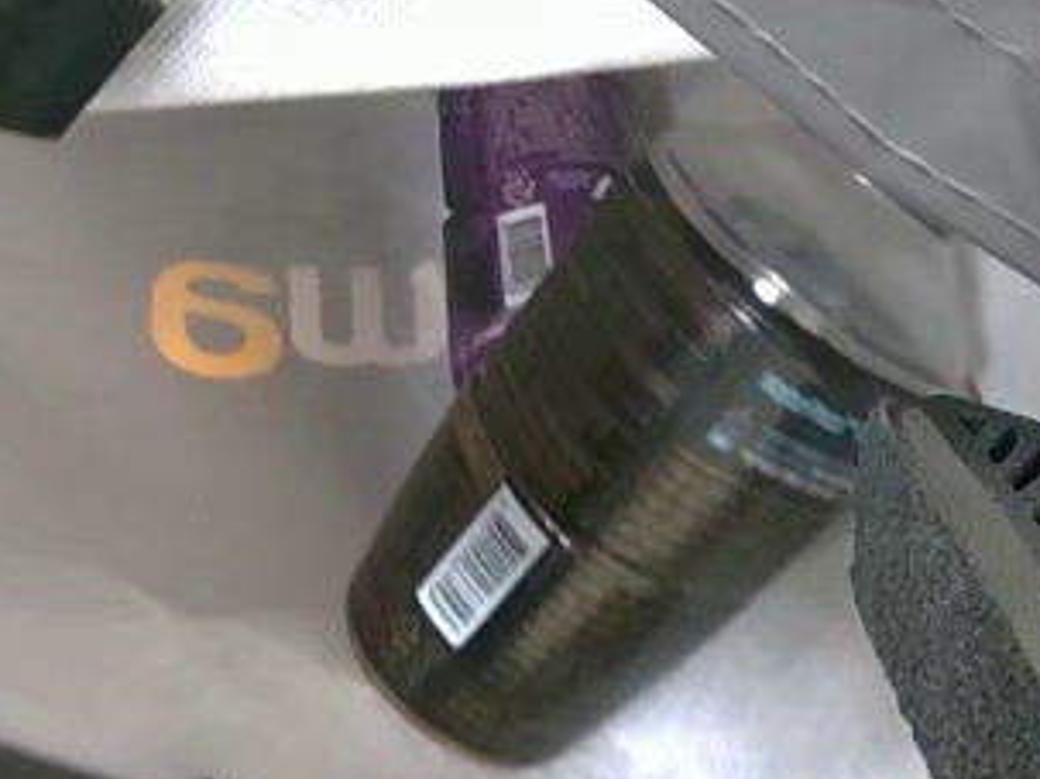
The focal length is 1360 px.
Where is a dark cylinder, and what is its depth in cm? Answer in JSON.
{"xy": [592, 461], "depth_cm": 24.5}
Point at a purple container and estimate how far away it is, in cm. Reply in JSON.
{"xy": [533, 169], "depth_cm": 33.0}
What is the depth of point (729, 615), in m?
0.28
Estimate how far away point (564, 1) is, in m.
0.16
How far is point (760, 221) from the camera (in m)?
0.24
